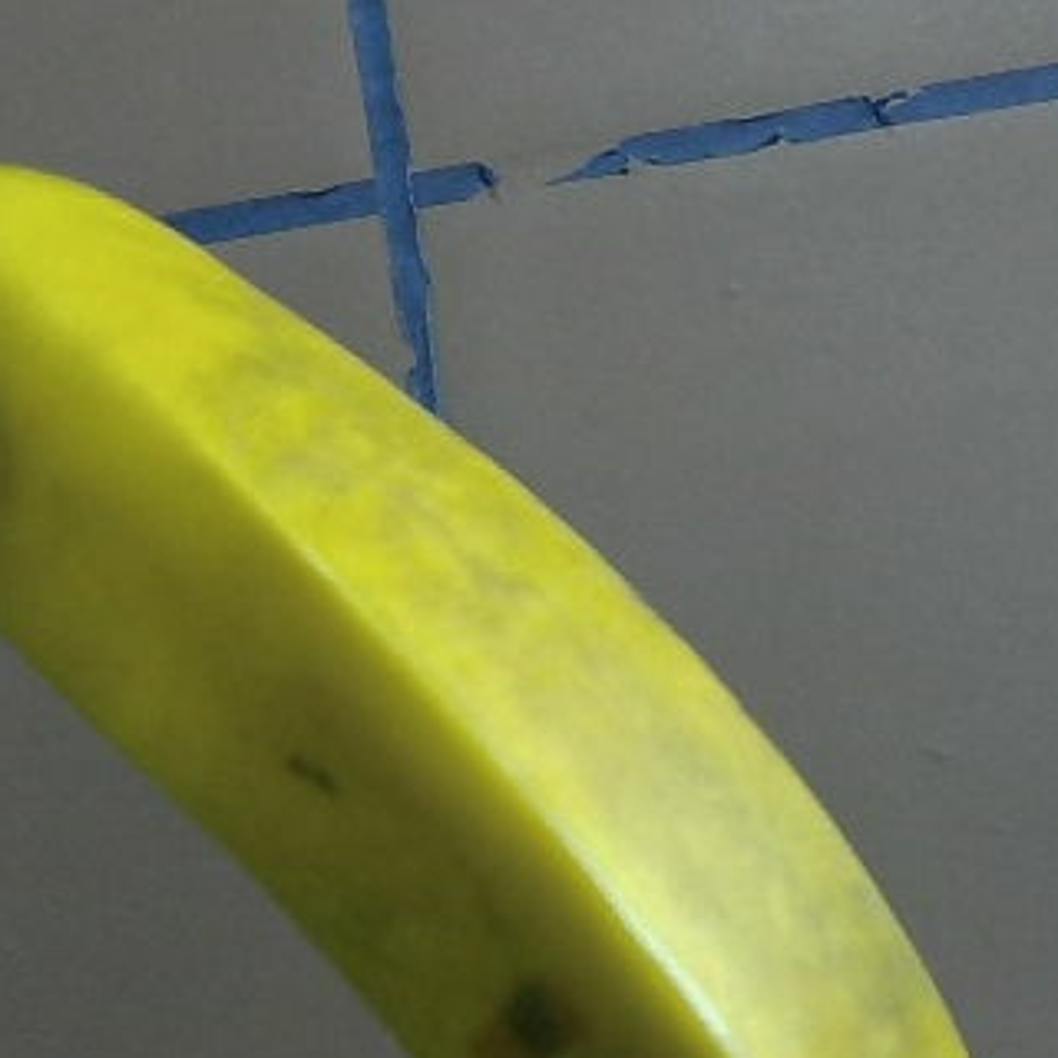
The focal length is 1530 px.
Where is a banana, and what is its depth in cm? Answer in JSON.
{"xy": [504, 798], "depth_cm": 9.9}
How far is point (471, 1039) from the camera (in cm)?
10.2
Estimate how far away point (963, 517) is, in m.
0.373
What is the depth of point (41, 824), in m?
0.360
